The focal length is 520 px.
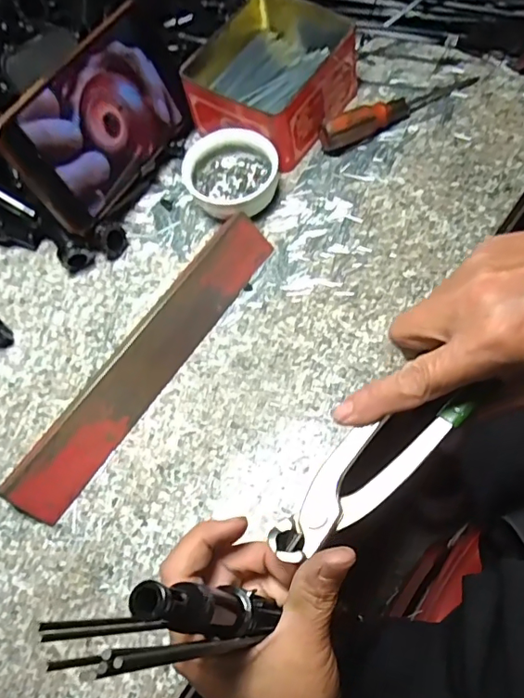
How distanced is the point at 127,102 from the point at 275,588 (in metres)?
0.39

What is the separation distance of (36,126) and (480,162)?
1.081ft

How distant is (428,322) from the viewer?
24.5 cm

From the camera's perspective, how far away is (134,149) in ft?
1.59

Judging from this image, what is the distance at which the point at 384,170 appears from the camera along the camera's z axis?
1.557 ft

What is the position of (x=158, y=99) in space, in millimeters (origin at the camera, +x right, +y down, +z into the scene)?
(-74, -182, 502)

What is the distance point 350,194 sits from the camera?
0.47m

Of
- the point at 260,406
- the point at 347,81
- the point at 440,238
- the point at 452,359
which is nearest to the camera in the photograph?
the point at 452,359

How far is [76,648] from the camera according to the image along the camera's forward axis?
30.0 cm

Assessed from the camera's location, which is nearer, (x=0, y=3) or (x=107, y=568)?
(x=107, y=568)

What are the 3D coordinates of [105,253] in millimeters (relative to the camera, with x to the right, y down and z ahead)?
(-117, -62, 468)

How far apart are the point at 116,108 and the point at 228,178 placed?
3.56 inches

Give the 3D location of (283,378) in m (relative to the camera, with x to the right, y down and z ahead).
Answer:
(0.018, 0.027, 0.379)

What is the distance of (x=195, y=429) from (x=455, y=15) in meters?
0.44

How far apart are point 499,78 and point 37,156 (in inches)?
15.17

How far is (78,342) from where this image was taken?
1.410ft

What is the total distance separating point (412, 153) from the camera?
1.567ft

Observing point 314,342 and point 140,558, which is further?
point 314,342

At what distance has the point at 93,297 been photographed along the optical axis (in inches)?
17.78

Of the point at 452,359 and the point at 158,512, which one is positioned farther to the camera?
the point at 158,512

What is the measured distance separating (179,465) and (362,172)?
0.941ft

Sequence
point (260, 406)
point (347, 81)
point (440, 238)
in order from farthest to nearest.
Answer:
1. point (347, 81)
2. point (440, 238)
3. point (260, 406)

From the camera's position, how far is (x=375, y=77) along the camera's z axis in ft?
1.77
